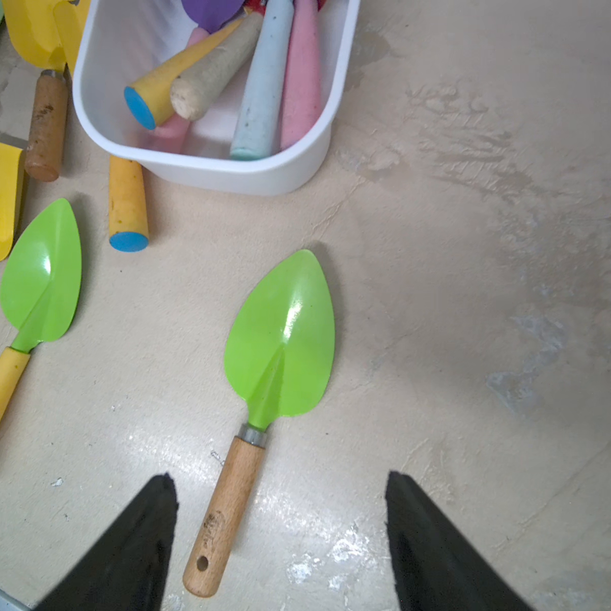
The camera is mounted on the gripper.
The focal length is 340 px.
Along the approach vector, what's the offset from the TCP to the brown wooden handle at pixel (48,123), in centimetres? 23.3 centimetres in the pointing direction.
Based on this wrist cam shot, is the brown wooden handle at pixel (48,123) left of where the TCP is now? Yes
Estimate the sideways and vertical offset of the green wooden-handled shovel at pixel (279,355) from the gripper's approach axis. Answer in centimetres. You'd move 0.1 centimetres left and 4.7 centimetres down.
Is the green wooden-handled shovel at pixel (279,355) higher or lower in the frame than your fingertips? The green wooden-handled shovel at pixel (279,355) is higher in the frame.
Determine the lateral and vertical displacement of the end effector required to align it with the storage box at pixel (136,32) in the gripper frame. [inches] Shift 4.2 inches left and 5.6 inches up.
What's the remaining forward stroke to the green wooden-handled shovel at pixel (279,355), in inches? About 5.2 inches.
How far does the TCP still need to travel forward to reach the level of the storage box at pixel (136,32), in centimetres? That'd be 24.9 centimetres.
